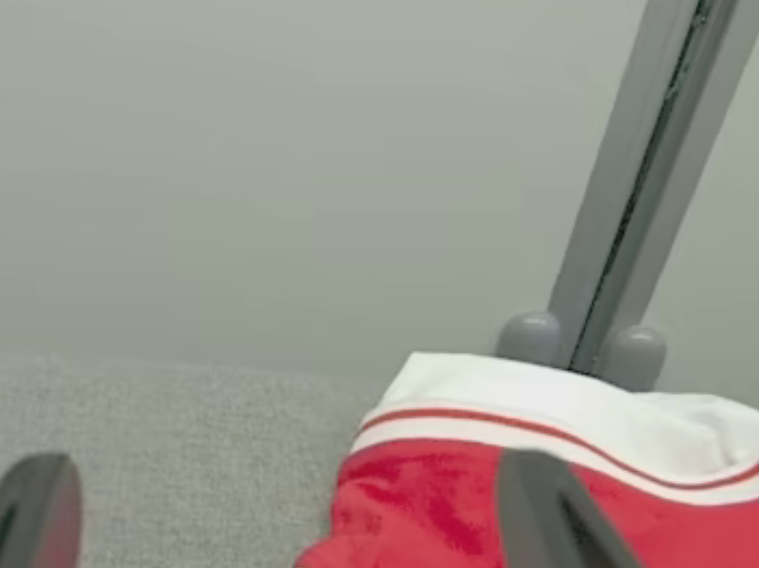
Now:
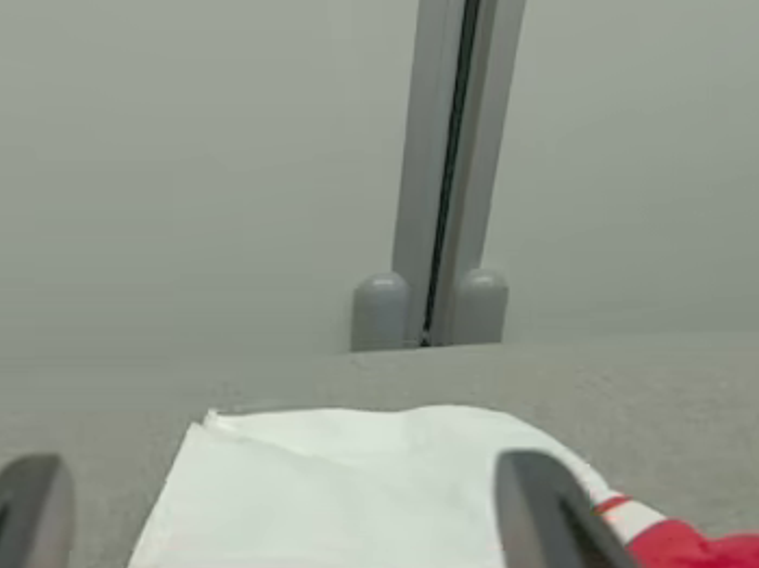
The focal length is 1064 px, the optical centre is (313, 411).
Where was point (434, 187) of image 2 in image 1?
[610, 231]
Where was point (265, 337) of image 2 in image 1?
[401, 360]
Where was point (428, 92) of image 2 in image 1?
[625, 129]
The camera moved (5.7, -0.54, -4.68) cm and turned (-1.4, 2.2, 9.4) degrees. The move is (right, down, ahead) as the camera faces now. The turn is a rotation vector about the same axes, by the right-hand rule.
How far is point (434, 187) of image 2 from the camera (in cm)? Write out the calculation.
Match in image 1: (610, 231)
Lens distortion: small
Corrected for the turn = (610, 231) rotated by (1.4, -2.2, -9.4) degrees = (533, 163)
Disparity in x = 533 - 434 = 99 px
Pixels from centre = 533 - 313 = 220 px
Depth = (focal length * move right - pixels from centre * move ahead) / disparity = (1064 * 5.7 - 220 * (-4.68)) / 99 = (6064.8 - (-1029.6)) / 99 = 7094.4 / 99 = 71.7 cm
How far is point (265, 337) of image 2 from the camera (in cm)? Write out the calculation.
Match in image 1: (401, 360)
Lens distortion: small
Corrected for the turn = (401, 360) rotated by (1.4, -2.2, -9.4) degrees = (349, 324)
Disparity in x = 349 - 265 = 84 px
Pixels from centre = 349 - 313 = 36 px
Depth = (focal length * move right - pixels from centre * move ahead) / disparity = (1064 * 5.7 - 36 * (-4.68)) / 84 = (6064.8 - (-168.48)) / 84 = 6233.28 / 84 = 74.2 cm
